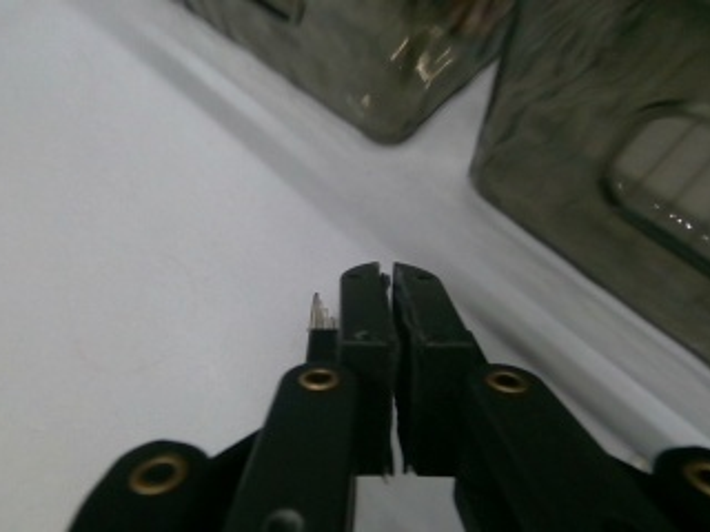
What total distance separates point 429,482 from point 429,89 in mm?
111

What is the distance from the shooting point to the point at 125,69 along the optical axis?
0.611ft

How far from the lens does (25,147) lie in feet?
0.569

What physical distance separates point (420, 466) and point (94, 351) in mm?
105

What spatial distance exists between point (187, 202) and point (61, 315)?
5.2 centimetres

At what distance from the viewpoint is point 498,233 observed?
0.468 ft

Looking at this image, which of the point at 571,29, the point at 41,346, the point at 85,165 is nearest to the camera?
the point at 571,29

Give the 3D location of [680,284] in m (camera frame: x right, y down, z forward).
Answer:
(0.073, 0.004, 0.110)

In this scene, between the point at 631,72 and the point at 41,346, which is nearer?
the point at 631,72

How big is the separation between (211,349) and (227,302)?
14 mm

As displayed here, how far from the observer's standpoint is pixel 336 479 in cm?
5.1

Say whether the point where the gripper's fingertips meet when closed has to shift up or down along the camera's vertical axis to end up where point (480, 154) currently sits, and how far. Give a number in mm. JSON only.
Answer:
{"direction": "up", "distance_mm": 37}

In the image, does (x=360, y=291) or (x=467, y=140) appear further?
(x=467, y=140)

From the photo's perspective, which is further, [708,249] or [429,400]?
[708,249]

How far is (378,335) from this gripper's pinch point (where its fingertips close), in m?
0.037

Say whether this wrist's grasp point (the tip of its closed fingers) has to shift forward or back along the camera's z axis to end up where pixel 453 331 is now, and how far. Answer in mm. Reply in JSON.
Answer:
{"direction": "back", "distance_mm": 35}

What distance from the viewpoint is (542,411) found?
6.3 centimetres

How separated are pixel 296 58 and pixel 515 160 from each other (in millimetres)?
81

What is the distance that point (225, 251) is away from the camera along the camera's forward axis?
0.483 feet

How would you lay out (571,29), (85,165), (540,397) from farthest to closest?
(85,165)
(571,29)
(540,397)

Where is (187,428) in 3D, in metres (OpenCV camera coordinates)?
(-0.044, 0.043, 0.126)

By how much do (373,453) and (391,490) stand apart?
0.146ft

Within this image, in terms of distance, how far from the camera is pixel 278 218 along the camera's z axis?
151 mm

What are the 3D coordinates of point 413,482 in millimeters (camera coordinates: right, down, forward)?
(14, 50, 112)

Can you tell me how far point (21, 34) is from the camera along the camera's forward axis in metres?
0.201

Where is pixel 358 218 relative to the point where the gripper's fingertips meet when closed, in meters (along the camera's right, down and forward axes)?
(-0.004, -0.021, 0.036)

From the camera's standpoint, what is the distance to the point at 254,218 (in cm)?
15.2
